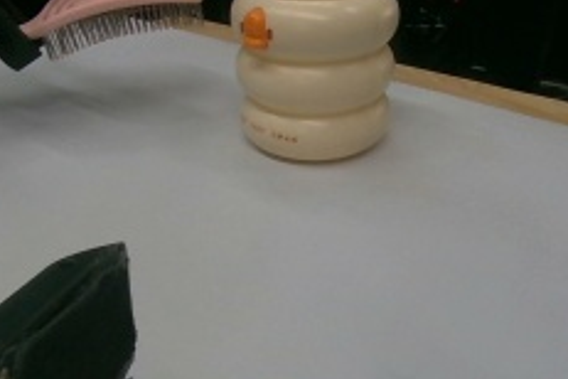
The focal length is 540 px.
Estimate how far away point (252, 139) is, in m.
0.353
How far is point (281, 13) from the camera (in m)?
0.292
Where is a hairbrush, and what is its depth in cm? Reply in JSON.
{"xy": [109, 8], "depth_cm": 36.4}
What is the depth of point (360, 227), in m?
0.291
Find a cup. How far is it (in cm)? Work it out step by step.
Position in the image: (315, 65)
Edges: (237, 66), (392, 66)
Span in pixels = 392 - 237 = 155 px
Actual span ≈ 9.5 cm
Depth = focal length · actual span / span in pixels = 540 · 9.5 / 155 = 33.1 cm
